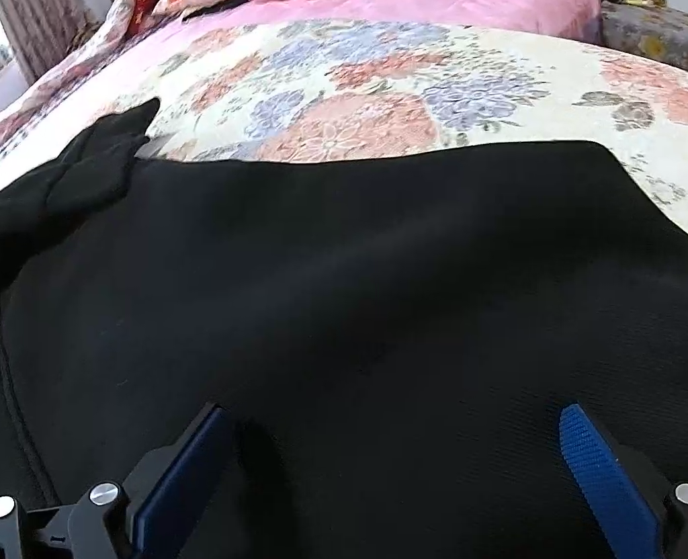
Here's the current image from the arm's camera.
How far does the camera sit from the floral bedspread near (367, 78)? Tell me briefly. About 30.1 centimetres from the camera.
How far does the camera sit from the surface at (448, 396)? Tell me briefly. About 11.6 centimetres from the camera.
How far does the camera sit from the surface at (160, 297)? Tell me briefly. About 18.0 centimetres from the camera.
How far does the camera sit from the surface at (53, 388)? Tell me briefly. About 17.4 centimetres from the camera.
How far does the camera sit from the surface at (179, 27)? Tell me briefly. About 132.2 centimetres from the camera.
